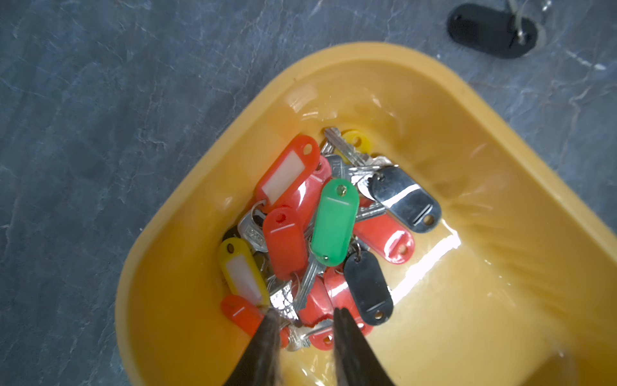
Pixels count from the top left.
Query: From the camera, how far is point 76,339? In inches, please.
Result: Around 6.3 inches.
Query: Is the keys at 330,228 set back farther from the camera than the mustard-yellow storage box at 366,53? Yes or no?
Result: yes
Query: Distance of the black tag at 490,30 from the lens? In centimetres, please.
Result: About 12.8 centimetres from the camera.
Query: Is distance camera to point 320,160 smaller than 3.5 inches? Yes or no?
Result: no
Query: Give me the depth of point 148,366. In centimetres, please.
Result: Looks like 9.1 centimetres.
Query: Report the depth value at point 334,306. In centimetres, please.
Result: Point 334,306 sits about 13.4 centimetres away.
